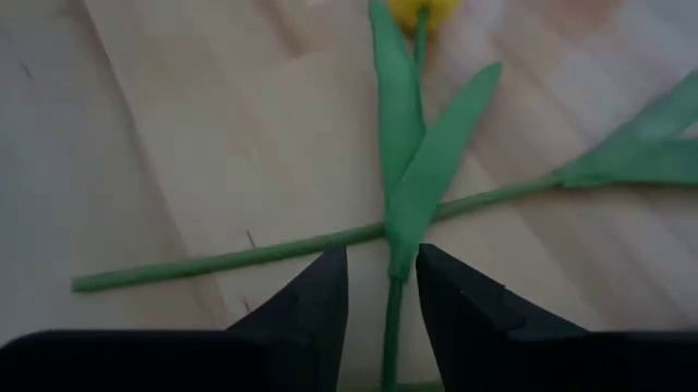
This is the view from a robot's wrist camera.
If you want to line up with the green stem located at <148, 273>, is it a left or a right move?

left

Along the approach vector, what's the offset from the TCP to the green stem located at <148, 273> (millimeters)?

6

